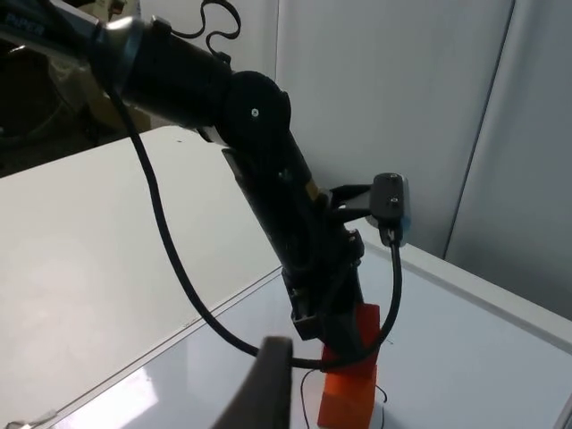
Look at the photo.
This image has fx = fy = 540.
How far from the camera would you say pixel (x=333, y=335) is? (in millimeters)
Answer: 465
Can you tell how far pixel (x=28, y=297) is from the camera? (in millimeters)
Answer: 681
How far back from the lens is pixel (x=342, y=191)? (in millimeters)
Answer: 461
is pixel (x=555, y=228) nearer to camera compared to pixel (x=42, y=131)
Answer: Yes.
